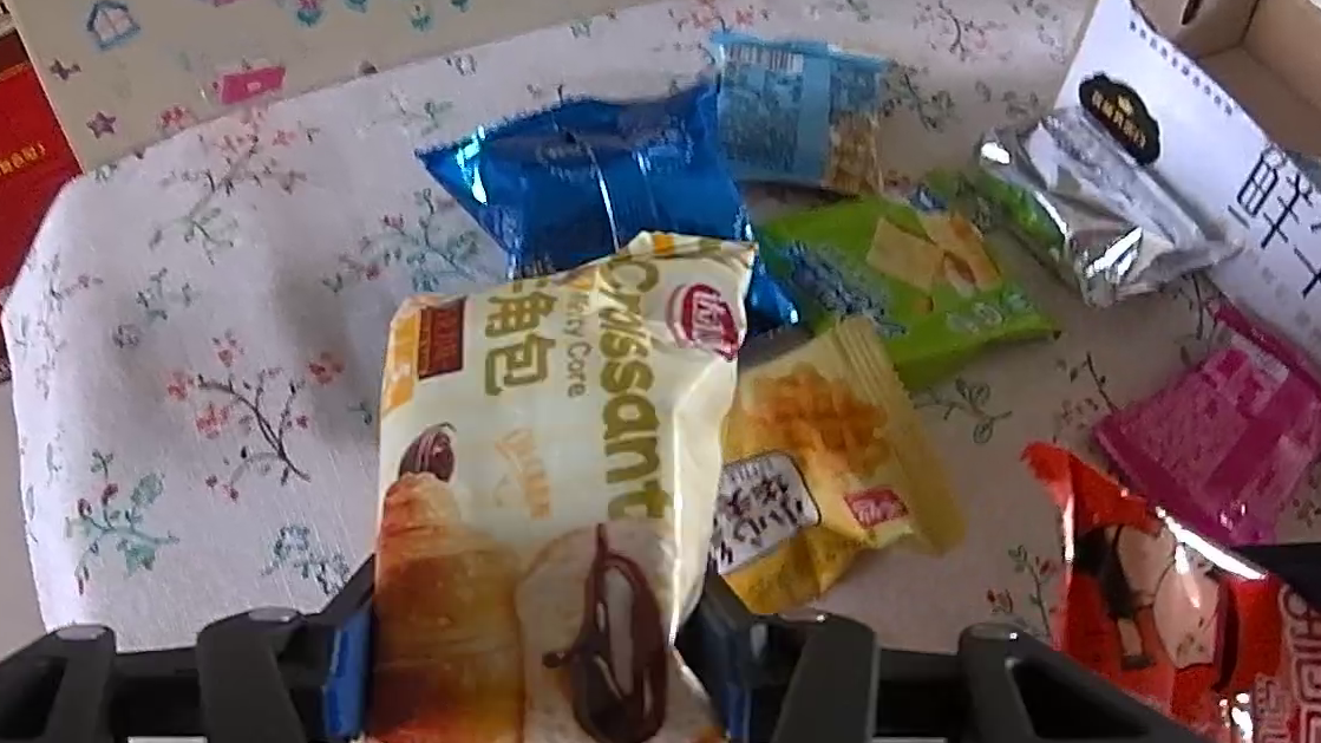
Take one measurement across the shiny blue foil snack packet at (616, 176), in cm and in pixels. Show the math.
Physical span ≈ 6.8 cm
Edges: (456, 201), (725, 160)
Apparent span = √((725 - 456)² + (201 - 160)²) = 272 px
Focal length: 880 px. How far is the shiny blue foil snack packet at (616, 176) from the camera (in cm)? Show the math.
Distance from the camera = focal length × physical span / apparent span = 880 × 6.8 / 272 = 22.0 cm
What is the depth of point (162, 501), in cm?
21.4
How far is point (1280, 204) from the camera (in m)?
0.20
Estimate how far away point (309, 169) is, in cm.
29.1
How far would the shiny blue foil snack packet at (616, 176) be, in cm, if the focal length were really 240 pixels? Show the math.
Distance from the camera = focal length × physical span / apparent span = 240 × 6.8 / 272 = 6.0 cm
